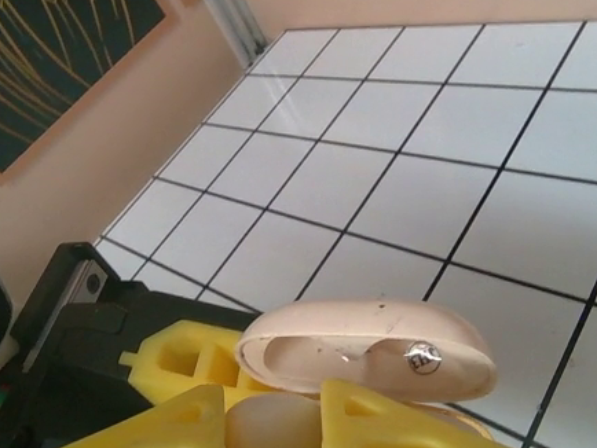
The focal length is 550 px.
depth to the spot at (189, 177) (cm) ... 65
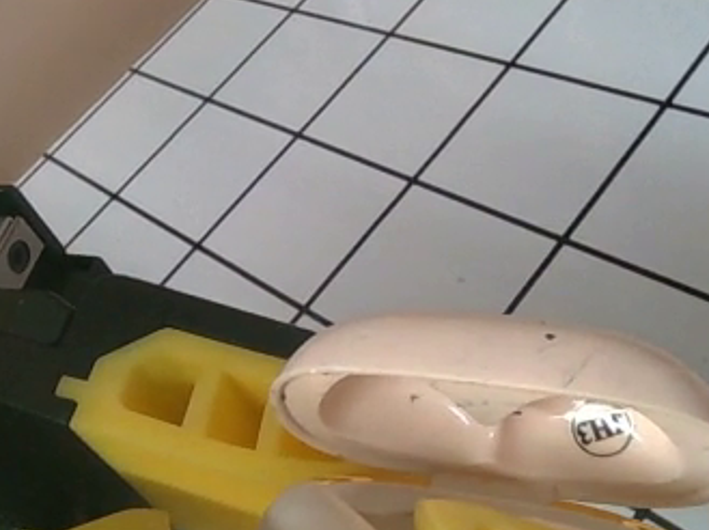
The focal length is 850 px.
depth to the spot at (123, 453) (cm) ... 12
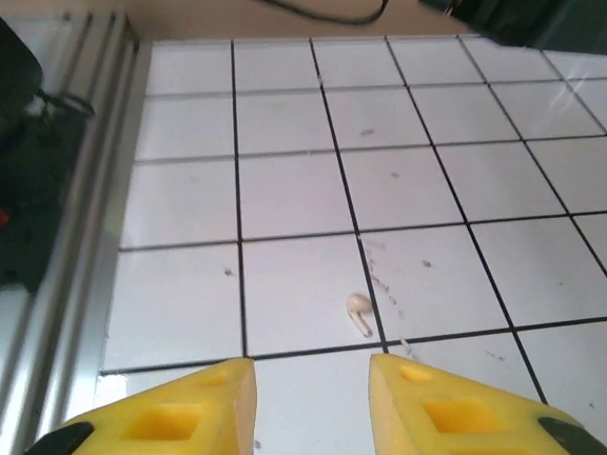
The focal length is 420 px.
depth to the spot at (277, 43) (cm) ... 53
